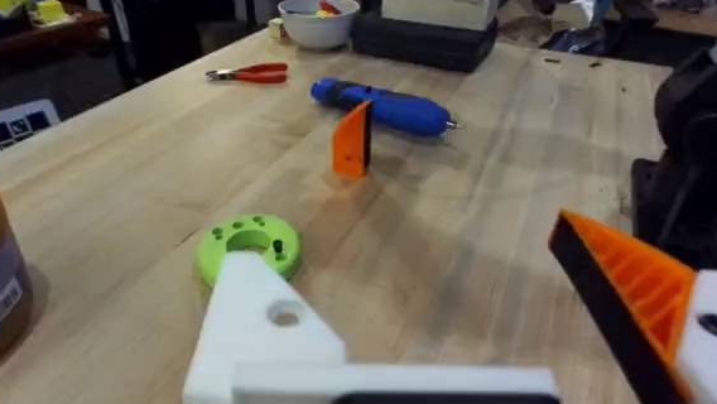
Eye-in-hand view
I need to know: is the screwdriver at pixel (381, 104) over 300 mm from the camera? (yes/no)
yes
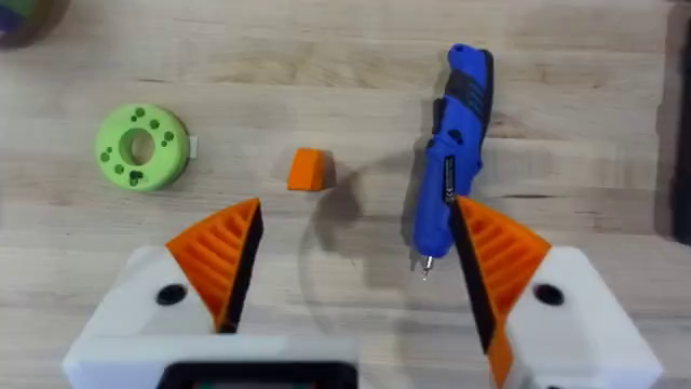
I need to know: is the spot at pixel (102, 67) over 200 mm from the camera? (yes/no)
yes
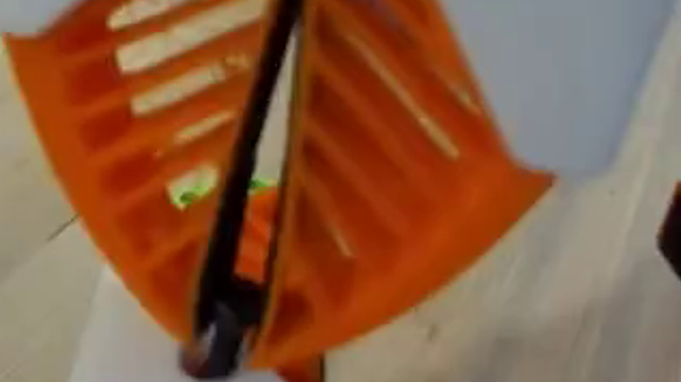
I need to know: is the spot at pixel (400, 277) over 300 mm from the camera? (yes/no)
no
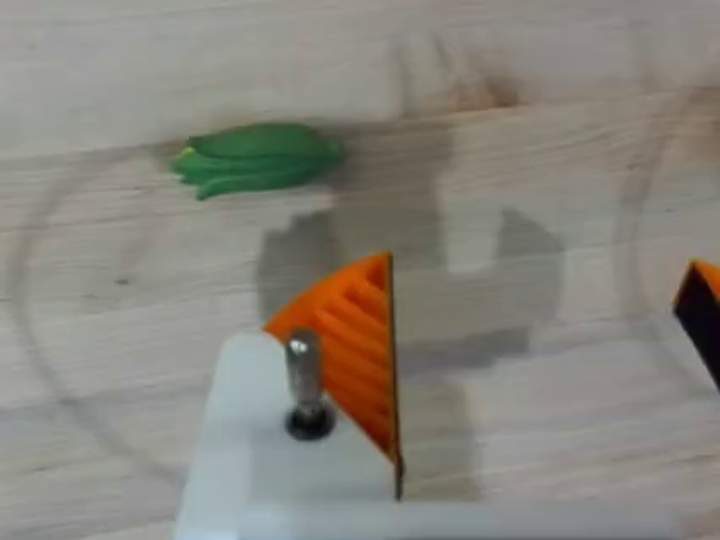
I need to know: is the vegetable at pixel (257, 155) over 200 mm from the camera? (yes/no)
yes
